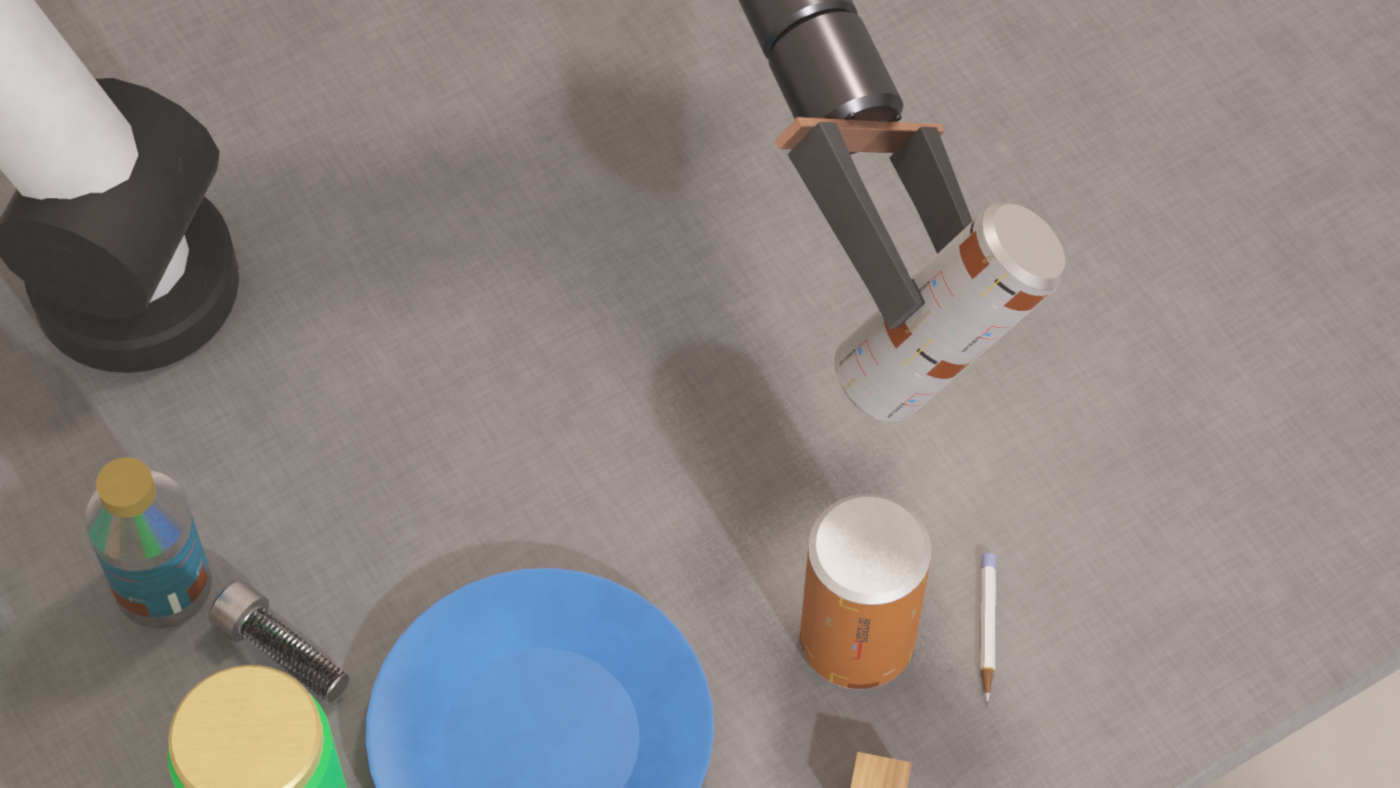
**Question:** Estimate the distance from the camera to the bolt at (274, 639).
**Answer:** 1.53 m

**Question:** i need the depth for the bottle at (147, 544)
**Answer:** 1.47 m

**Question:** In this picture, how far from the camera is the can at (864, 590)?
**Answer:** 1.43 m

